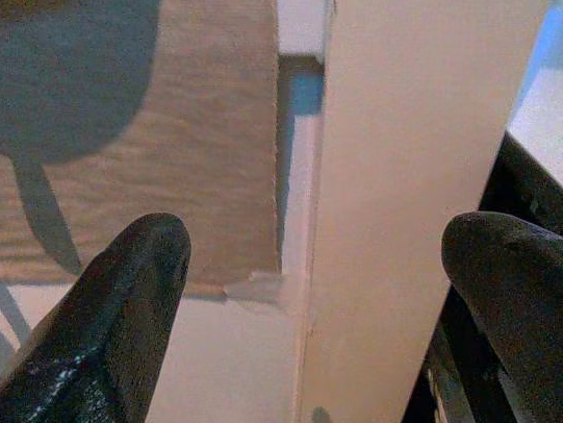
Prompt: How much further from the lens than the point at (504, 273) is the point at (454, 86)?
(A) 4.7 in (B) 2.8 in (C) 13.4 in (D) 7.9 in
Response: (A) 4.7 in

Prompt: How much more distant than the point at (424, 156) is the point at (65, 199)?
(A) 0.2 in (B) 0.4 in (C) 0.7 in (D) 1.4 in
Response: (D) 1.4 in

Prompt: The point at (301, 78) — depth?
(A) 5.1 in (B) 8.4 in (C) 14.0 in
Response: (B) 8.4 in

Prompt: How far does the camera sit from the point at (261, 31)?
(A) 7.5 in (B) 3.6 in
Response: (A) 7.5 in

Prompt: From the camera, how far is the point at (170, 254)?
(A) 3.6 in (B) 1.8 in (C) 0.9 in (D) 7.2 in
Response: (A) 3.6 in

